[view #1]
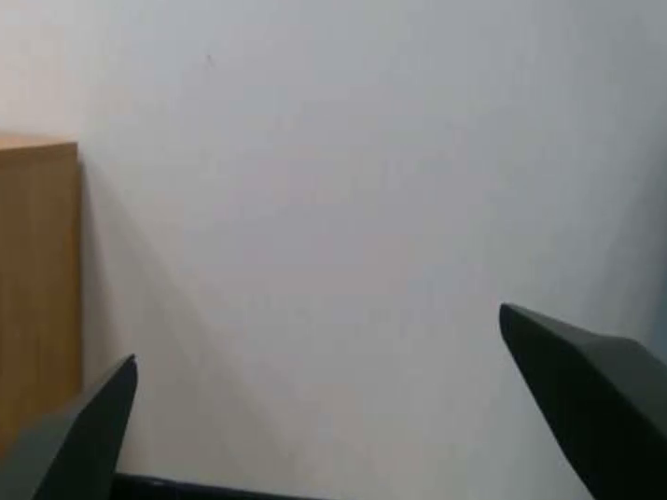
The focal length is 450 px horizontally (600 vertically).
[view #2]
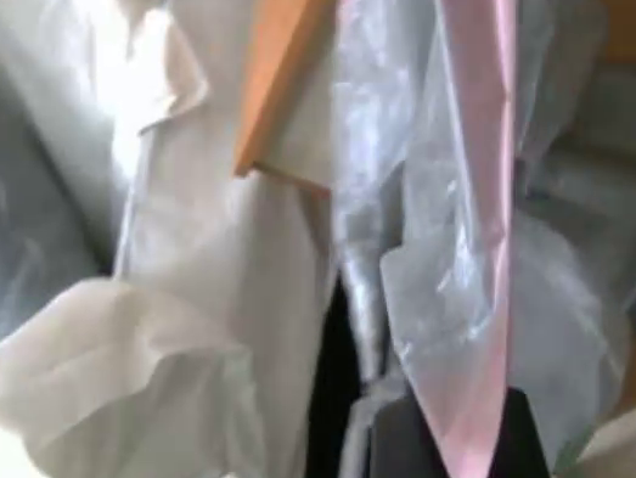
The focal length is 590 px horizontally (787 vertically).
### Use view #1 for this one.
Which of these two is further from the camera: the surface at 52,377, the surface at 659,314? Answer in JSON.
{"value": "surface at 659,314"}

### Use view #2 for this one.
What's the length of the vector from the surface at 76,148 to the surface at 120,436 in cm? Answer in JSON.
{"value_cm": 35.2}

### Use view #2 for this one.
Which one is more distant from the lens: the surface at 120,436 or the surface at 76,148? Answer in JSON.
{"value": "surface at 76,148"}

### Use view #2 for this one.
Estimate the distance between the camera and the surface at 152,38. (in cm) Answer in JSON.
{"value_cm": 68.5}

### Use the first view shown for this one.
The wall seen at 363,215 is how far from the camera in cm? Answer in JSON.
{"value_cm": 65.2}

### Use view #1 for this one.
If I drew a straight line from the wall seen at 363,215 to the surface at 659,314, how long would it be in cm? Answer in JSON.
{"value_cm": 45.4}

